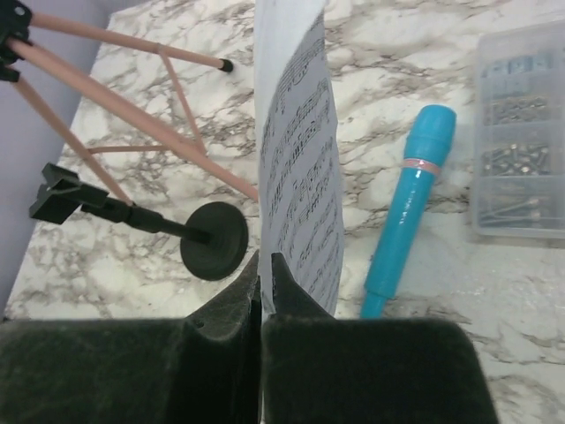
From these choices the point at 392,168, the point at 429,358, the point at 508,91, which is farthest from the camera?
the point at 392,168

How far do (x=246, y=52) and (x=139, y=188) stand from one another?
0.954 ft

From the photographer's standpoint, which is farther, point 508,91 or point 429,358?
point 508,91

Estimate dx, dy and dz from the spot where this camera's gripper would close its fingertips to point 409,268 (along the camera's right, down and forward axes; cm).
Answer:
(13.5, 3.6, 21.1)

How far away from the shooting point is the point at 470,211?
34.6cm

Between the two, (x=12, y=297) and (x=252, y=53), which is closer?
(x=252, y=53)

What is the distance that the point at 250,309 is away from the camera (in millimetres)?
85

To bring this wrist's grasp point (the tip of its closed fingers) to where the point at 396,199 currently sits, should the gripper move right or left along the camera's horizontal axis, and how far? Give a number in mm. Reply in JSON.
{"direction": "right", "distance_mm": 120}

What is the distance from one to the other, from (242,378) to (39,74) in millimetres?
912

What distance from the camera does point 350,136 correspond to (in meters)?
0.43

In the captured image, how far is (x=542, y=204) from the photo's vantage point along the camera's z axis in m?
0.29

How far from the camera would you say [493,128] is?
0.33 meters

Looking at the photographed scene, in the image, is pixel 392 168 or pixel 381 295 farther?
pixel 392 168

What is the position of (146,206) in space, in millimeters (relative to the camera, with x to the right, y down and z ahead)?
(-232, -14, 574)

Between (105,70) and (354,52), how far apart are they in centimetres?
57.6

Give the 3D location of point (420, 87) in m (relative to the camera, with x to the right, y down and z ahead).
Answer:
(0.160, -0.150, 0.405)

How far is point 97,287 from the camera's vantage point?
57.8 cm

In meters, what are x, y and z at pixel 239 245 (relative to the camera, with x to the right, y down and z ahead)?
(-0.059, 0.040, 0.450)

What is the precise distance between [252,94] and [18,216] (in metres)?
0.58

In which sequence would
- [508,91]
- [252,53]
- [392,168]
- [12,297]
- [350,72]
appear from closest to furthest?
[508,91] → [392,168] → [350,72] → [252,53] → [12,297]

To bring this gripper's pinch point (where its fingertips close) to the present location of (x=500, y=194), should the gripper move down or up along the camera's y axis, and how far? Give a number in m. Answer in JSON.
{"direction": "up", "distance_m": 0.037}

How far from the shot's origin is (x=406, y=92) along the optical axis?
41.2 centimetres

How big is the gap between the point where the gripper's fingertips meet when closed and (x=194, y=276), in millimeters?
367

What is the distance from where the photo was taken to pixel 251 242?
0.46 m

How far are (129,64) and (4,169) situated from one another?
33.1cm

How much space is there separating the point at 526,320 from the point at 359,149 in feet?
0.80

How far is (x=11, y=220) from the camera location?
2.346 ft
